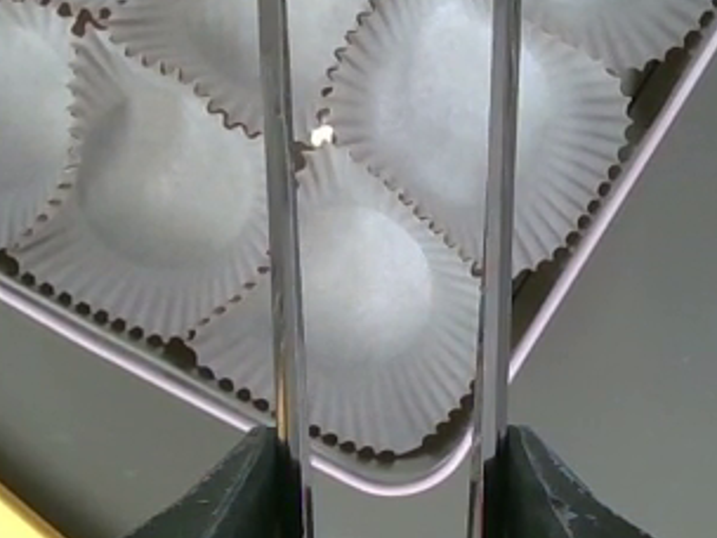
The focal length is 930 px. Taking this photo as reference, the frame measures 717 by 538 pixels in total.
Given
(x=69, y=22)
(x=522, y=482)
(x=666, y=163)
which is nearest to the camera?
(x=522, y=482)

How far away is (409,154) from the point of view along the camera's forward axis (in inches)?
9.02

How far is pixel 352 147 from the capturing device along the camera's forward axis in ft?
0.74

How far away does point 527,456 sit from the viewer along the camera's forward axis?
0.12m

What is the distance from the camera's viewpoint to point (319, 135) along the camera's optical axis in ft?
0.75

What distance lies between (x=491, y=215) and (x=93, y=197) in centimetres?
10.5

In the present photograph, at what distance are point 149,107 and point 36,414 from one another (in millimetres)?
100

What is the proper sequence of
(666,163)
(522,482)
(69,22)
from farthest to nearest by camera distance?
(666,163) → (69,22) → (522,482)

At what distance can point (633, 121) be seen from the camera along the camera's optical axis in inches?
8.67

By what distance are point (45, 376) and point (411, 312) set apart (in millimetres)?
111

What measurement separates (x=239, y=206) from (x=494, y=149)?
2.65 inches

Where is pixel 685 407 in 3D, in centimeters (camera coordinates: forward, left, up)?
(26.8, -9.7, -4.1)

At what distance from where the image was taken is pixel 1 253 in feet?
0.77

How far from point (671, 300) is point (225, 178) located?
13.1cm

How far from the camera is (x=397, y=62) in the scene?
232mm

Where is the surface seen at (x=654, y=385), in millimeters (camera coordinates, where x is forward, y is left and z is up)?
(267, -88, -35)

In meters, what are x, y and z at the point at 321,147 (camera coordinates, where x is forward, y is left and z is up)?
(0.228, 0.009, 0.029)

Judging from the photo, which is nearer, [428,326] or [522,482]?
[522,482]

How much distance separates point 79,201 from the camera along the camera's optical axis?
0.25m

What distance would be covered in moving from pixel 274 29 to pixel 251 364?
0.09 meters

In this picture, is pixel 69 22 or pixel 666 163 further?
pixel 666 163

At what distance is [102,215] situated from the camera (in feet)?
0.82
